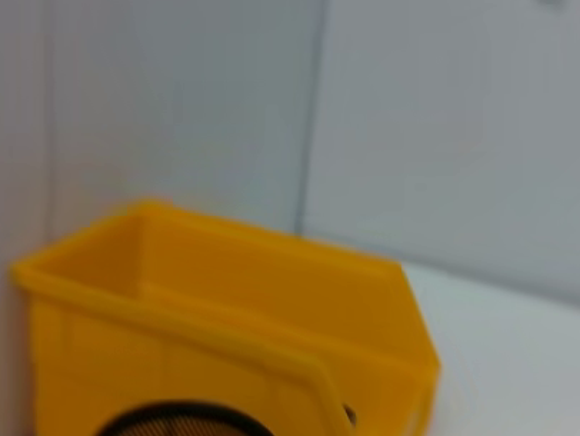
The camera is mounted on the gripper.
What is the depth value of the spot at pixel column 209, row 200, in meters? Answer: Roughly 0.696m from the viewpoint.
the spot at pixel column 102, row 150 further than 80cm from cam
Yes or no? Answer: no
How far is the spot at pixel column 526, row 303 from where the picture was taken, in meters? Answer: Somewhere near 0.806m.
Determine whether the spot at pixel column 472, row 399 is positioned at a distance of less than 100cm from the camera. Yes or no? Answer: yes
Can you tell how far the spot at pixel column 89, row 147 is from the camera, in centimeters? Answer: Depth: 52.0cm.
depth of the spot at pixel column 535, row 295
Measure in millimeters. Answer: 834mm.
